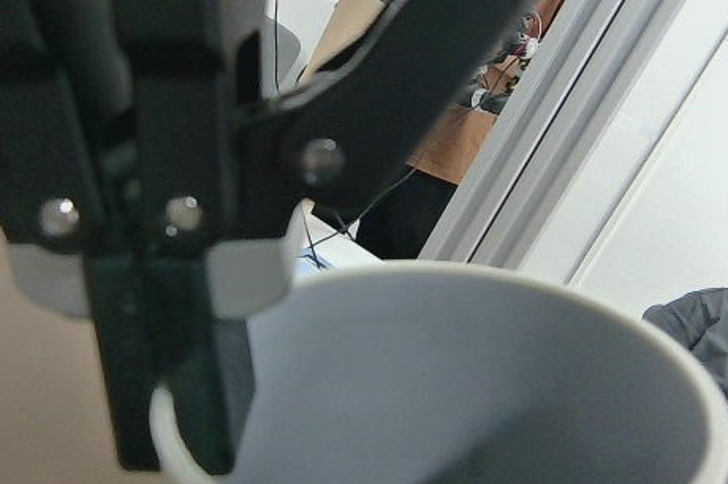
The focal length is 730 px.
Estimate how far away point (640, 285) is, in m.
2.24
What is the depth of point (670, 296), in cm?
220.9
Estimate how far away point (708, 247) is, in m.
2.16
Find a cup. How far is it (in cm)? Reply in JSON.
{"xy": [436, 396], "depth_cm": 15.5}
